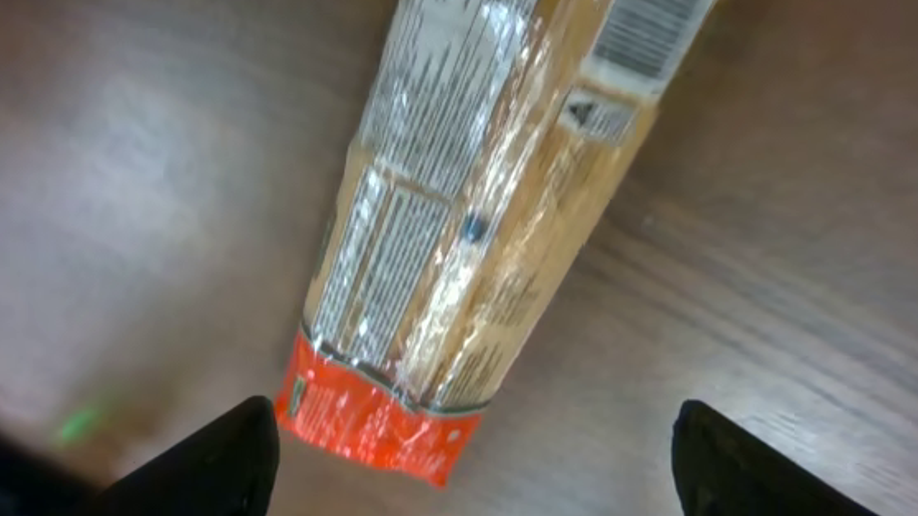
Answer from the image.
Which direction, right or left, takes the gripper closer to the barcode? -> Right.
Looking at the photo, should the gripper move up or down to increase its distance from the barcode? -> Down.
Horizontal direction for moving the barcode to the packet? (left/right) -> Left.
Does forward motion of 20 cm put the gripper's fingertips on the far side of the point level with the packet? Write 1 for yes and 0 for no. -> 1
